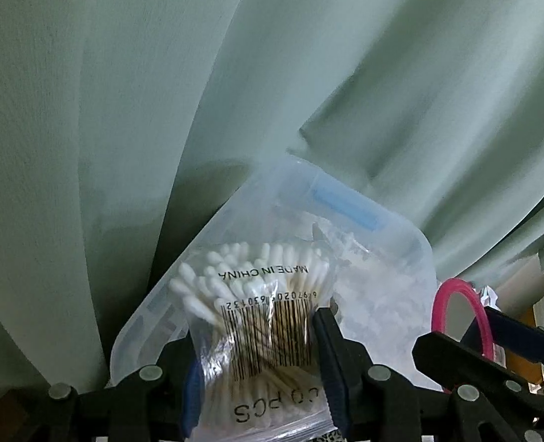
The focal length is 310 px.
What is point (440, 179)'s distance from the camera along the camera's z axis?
440mm

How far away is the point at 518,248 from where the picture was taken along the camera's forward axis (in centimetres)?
42.5

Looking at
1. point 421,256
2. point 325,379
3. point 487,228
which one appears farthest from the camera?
point 487,228

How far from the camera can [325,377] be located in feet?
0.289

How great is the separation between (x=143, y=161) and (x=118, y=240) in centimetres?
10.3

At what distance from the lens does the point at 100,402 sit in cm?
6.4

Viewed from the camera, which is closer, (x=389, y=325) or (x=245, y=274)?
(x=245, y=274)

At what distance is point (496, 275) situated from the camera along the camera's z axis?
49.0 cm

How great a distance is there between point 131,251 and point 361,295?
1.113 feet

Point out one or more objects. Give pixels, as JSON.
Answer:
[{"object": "clear container", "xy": [387, 288]}]

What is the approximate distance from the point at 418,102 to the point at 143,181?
36.2 cm

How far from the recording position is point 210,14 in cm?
19.4

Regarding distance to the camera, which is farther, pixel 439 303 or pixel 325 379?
pixel 439 303

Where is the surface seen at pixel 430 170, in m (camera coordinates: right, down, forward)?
(0.245, -0.081, 0.424)

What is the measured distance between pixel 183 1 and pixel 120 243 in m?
0.259

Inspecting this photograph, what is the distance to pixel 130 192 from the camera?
0.280 metres

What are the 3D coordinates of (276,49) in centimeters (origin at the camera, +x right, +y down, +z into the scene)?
(0.8, -20.6, 32.8)

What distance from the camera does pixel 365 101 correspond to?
411mm
